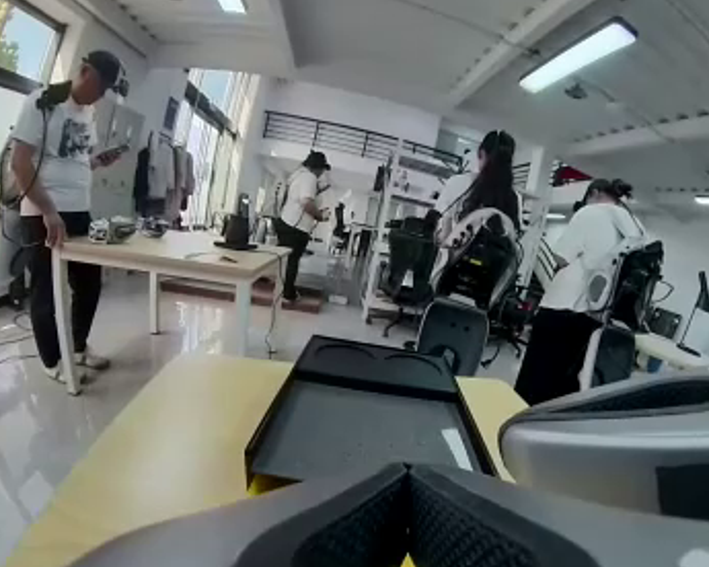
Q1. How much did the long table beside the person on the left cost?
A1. The photo can't show that.

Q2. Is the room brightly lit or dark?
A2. Brightly lit.

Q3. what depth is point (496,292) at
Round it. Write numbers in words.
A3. Five feet

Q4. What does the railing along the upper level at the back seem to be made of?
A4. Dark metal, it seems.

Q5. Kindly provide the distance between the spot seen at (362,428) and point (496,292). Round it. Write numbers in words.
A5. Four feet

